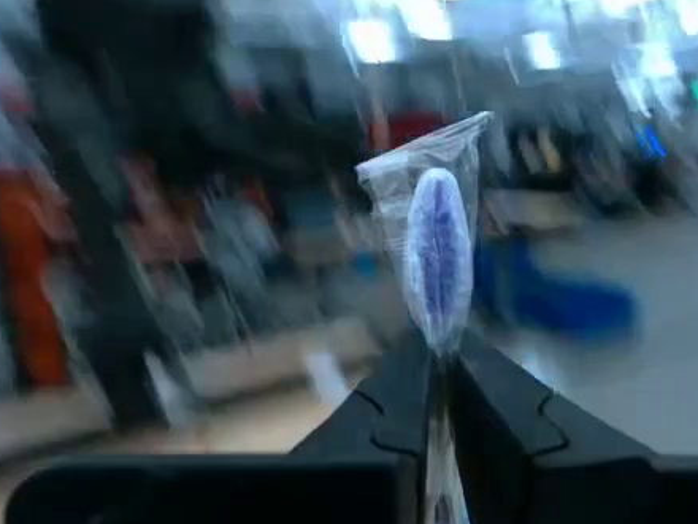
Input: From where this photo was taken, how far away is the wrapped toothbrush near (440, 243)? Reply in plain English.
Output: The camera is separated from the wrapped toothbrush near (440, 243) by 102 mm.
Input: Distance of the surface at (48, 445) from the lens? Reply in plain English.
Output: The camera is separated from the surface at (48, 445) by 558 mm.
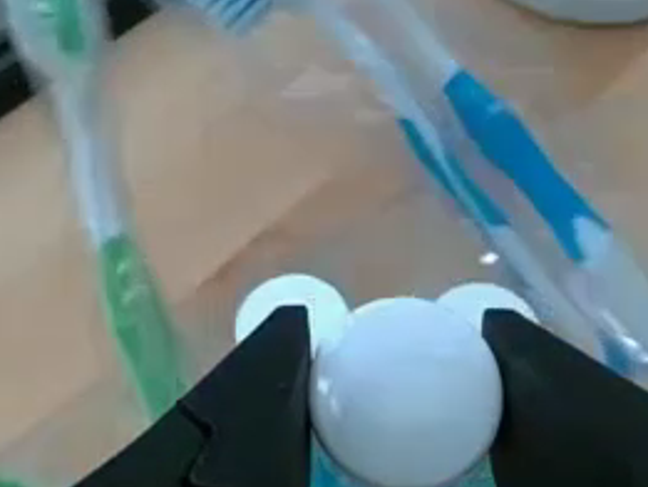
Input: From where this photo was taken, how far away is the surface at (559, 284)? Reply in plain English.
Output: The camera is separated from the surface at (559, 284) by 197 mm.
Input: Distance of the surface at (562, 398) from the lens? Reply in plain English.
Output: The camera is separated from the surface at (562, 398) by 80 mm.
